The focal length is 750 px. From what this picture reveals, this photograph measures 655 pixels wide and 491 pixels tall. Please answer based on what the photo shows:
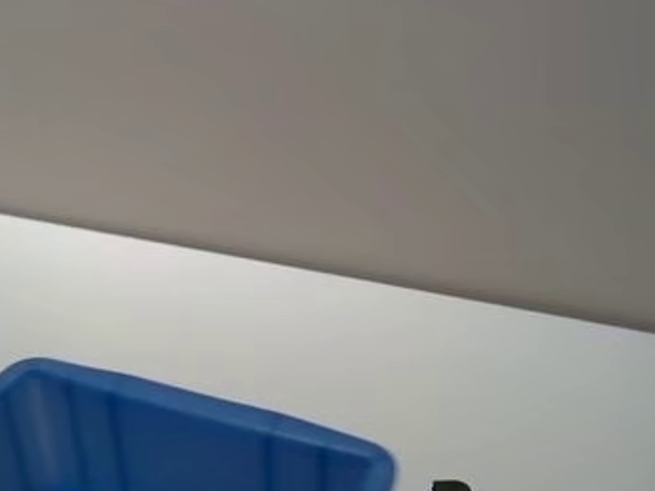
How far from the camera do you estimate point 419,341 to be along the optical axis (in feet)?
1.599

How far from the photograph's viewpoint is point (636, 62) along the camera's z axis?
0.455 m

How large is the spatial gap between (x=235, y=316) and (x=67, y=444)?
0.189 meters

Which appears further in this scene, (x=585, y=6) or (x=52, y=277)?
(x=52, y=277)

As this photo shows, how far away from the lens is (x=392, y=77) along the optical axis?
0.503 metres

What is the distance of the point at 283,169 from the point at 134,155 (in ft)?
0.412

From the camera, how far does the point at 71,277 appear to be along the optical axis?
21.75 inches

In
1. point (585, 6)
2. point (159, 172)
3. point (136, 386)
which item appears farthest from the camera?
point (159, 172)

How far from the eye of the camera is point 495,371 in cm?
46.0

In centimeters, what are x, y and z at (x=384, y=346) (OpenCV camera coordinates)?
(3.6, 6.5, 48.0)

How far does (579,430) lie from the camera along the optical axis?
41.4cm

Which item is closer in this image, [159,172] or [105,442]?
[105,442]

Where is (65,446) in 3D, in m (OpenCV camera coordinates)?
(-0.123, 0.094, 0.336)

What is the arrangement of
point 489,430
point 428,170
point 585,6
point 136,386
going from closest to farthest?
point 136,386 → point 489,430 → point 585,6 → point 428,170

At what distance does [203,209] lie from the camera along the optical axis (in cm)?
59.4

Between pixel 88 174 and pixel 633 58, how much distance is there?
404 millimetres

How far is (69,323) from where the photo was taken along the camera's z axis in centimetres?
49.6

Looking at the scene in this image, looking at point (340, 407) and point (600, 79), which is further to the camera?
point (600, 79)

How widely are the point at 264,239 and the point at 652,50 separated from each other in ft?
0.937

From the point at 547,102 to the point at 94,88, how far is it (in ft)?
1.072

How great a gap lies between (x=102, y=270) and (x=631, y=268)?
0.371 m

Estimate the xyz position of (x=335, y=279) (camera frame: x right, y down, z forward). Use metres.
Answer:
(0.005, 0.026, 0.557)

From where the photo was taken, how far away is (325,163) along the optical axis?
543 mm
